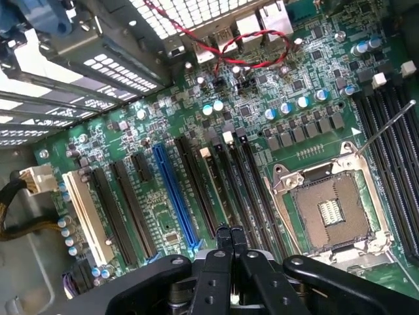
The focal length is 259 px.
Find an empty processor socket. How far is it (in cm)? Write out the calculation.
Location: (330, 213)
Edge pixels: (286, 222), (378, 192)
Size in pixels = √((378 - 286)² + (222 - 192)²) = 97 px
True size ≈ 7.6 cm
Distance = focal length · true size / size in pixels = 259 · 7.6 / 97 = 20.3 cm
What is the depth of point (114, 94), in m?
0.189
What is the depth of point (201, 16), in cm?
16.6
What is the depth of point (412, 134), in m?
0.194
